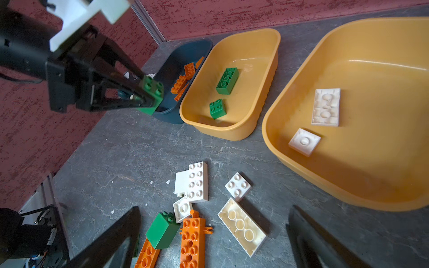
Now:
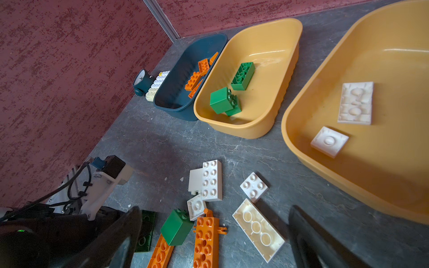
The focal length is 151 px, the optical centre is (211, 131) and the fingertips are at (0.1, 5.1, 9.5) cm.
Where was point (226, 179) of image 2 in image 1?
[211, 180]
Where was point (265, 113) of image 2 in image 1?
[248, 116]
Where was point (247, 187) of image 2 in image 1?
[232, 186]
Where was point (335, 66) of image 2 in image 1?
[309, 74]
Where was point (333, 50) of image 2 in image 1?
[307, 59]
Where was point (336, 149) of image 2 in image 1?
[310, 148]
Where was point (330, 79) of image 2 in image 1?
[305, 85]
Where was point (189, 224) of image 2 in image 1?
[175, 226]
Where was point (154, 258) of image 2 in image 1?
[139, 263]
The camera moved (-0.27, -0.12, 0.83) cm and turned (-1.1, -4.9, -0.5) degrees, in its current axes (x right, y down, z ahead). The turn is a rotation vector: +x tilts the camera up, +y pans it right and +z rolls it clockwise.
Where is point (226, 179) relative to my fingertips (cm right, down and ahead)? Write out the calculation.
Match in image 1: (211, 180)
Lens distortion: small
Without the rotation = (211, 180) rotated by (1.1, 4.9, 0.5) degrees = (223, 177)
Disparity in x = 223 - 226 = -3 px, too small to triangulate
Depth by eye ≈ 27.4 cm
Right of the camera ≈ 2.6 cm
Down from the camera ≈ 8.2 cm
Offset = (right, down, depth) - fingertips = (2.6, 8.2, 27.4) - (0.1, 5.1, 9.5) = (2.5, 3.1, 17.9) cm
Between the fingers? no
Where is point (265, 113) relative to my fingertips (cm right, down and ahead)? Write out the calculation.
Match in image 1: (248, 116)
Lens distortion: small
Without the rotation = (248, 116) rotated by (1.1, 4.9, 0.5) degrees = (262, 113)
Disparity in x = 262 - 265 = -3 px, too small to triangulate
Depth by eye ≈ 22.1 cm
Right of the camera = (x - centre x) * depth / focal length = (265 - 211) * 22.1 / 151 = 7.9 cm
Down from the camera = (y - centre y) * depth / focal length = (113 - 131) * 22.1 / 151 = -2.6 cm
Offset = (right, down, depth) - fingertips = (7.9, -2.6, 22.1) - (0.1, 5.1, 9.5) = (7.8, -7.7, 12.6) cm
Between the fingers? no
